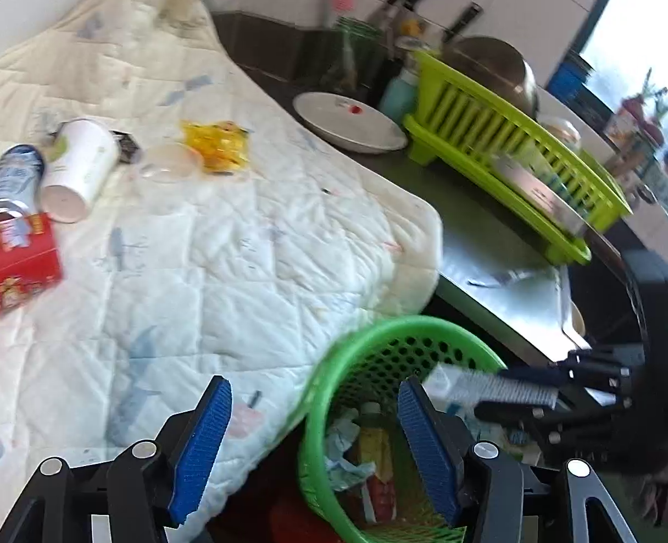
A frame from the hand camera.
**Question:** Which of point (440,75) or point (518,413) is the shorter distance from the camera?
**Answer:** Point (518,413) sits closer.

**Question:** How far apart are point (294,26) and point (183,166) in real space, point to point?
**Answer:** Roughly 430 millimeters.

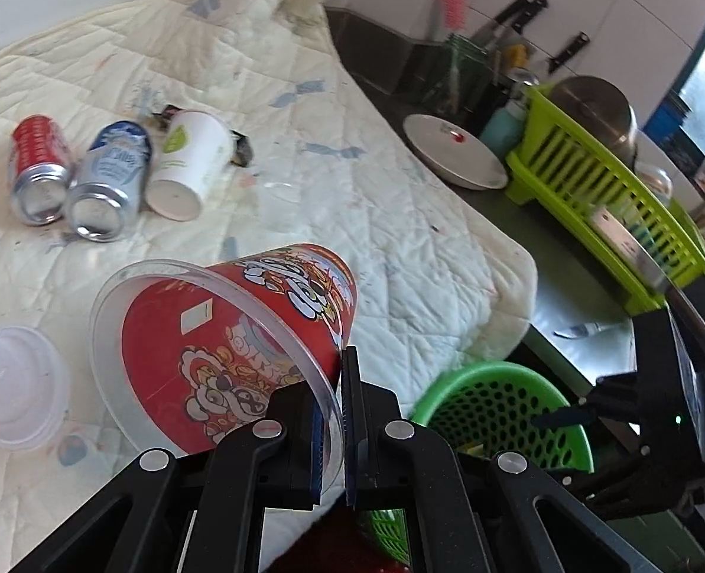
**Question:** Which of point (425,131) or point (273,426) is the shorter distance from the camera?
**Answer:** Point (273,426) sits closer.

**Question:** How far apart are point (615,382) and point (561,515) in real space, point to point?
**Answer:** Roughly 272 millimeters.

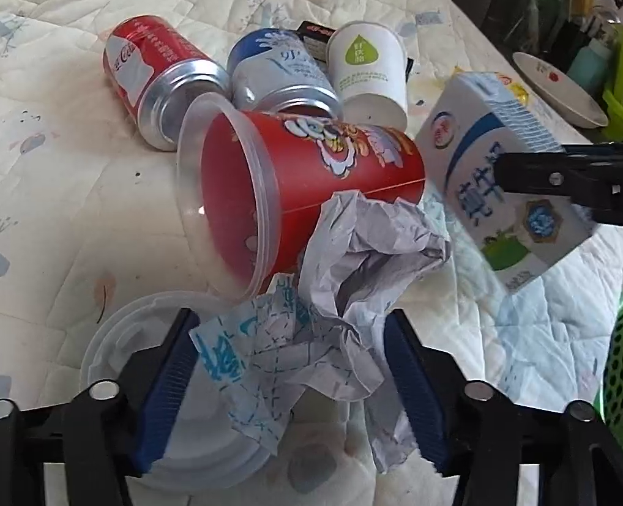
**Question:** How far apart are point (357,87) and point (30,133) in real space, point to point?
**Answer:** Roughly 240 millimeters.

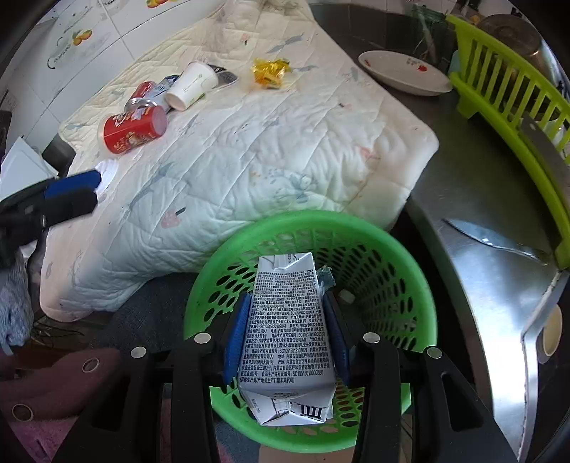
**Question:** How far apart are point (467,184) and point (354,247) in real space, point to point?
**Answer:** Roughly 172 millimeters.

